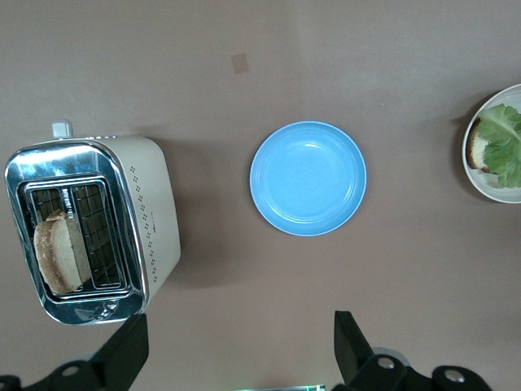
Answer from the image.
### Does the blue plate surpass 50 centimeters in width? True or false?
False

### How far would I have to move to get from the bread slice at (62, 258) to the lettuce leaf at (500, 121) in a straight line?
~67.9 centimeters

### Length of the bread slice at (62, 258)?
~9.8 centimeters

